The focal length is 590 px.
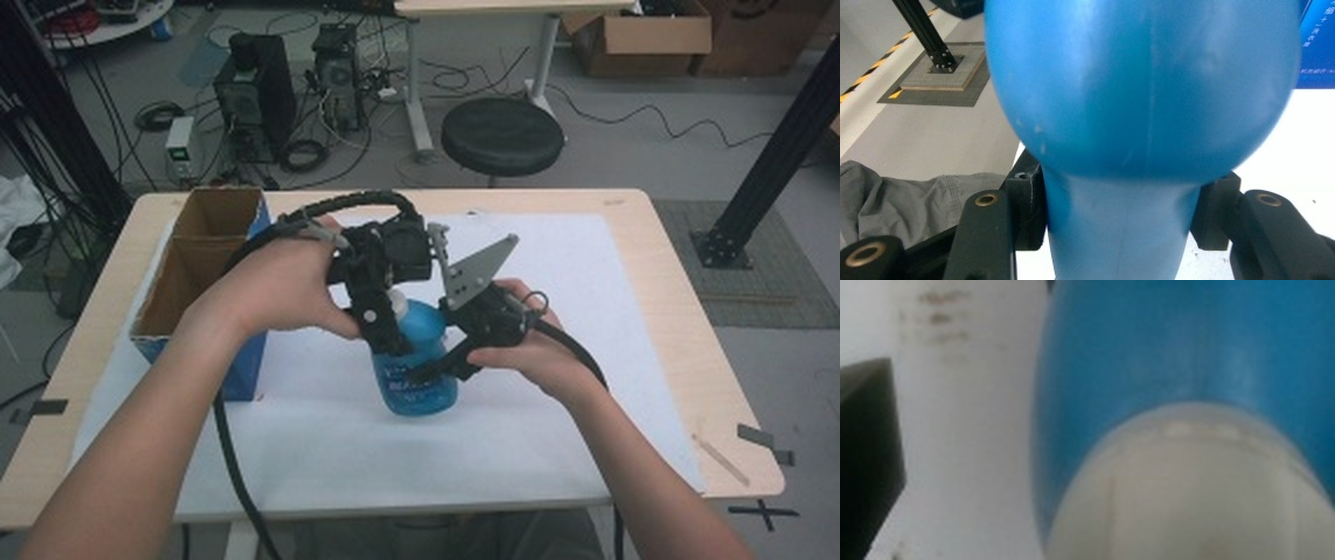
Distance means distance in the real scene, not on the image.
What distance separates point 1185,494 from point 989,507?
267 millimetres

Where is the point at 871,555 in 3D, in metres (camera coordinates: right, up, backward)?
(-0.120, -0.075, -0.331)

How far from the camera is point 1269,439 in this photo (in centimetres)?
6.5

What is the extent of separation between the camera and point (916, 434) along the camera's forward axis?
0.319 meters

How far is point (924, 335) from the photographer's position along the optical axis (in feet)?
1.019

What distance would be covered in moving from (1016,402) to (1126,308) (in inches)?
9.07

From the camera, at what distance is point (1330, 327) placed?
8.1 centimetres

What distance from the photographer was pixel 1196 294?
3.21 inches

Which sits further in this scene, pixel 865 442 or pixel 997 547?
pixel 997 547

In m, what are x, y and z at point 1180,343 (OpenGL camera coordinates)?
(0.013, 0.011, -0.080)

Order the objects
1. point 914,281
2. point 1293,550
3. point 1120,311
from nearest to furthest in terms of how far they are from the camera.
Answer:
1. point 1293,550
2. point 1120,311
3. point 914,281

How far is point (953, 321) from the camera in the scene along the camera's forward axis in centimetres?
30.8

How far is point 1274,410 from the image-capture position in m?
0.069

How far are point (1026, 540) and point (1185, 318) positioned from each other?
0.841 ft

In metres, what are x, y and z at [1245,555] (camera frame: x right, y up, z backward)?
(0.016, -0.014, -0.062)

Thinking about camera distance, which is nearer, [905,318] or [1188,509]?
[1188,509]

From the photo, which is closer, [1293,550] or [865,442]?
[1293,550]

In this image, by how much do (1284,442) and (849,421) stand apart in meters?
0.061

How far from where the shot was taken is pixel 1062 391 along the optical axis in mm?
88

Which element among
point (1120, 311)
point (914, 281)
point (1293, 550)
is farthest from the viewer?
point (914, 281)

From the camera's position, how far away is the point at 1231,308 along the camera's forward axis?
0.076 metres

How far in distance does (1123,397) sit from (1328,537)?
3.1 cm
